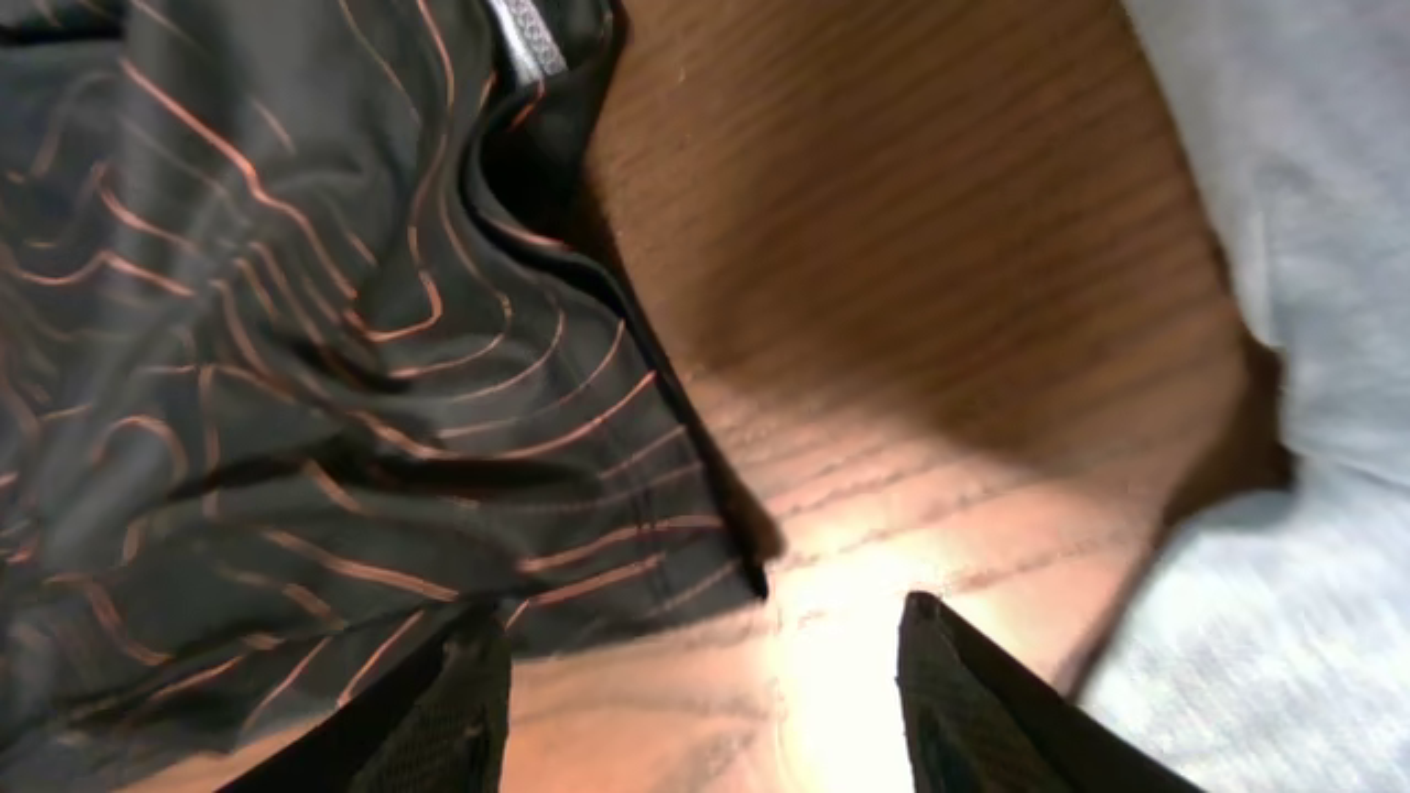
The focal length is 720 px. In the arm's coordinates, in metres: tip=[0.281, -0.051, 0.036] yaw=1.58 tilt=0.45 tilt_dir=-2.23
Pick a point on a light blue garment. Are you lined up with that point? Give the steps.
Light blue garment: pixel (1250, 681)
Where the gripper would land: (788, 533)
Gap right in the picture ≈ 0.077 m
Gap up in the picture ≈ -0.013 m
Picture right, in the arm's axes = (cos(yaw), sin(yaw)) = (cos(1.58), sin(1.58)) = (-0.009, 1.000)
Picture up, in the arm's axes = (-sin(yaw), cos(yaw)) = (-1.000, -0.009)
Move = gap right × picture right + gap up × picture up = 0.077 × (-0.009, 1.000) + (-0.013) × (-1.000, -0.009) = (0.012, 0.077) m
Target = tip + move = (0.281, -0.051) + (0.012, 0.077) = (0.293, 0.026) m
Length of the move = √(0.012² + 0.077²) = 0.078 m
Lined up (within 0.02 m)? 0.078 ≥ 0.02, so no
